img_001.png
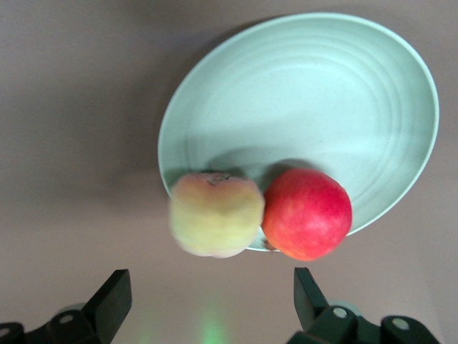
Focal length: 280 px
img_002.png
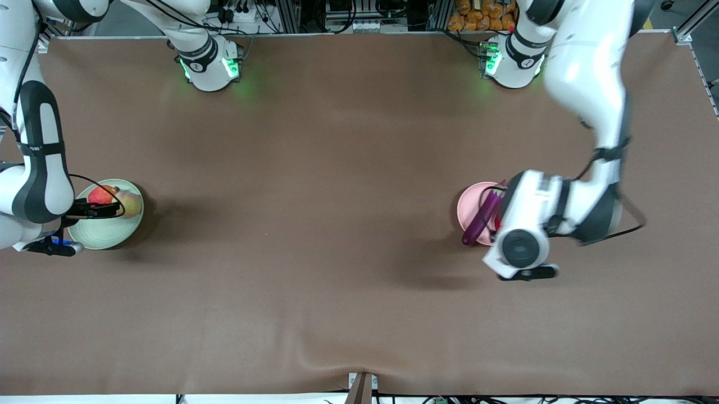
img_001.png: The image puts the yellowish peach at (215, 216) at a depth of 8.4 inches.
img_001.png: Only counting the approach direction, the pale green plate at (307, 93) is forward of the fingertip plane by 2.7 inches.
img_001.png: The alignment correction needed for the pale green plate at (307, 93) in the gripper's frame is 2.9 inches right and 4.6 inches up.
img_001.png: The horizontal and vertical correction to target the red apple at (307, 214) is 2.8 inches right and 0.8 inches up.
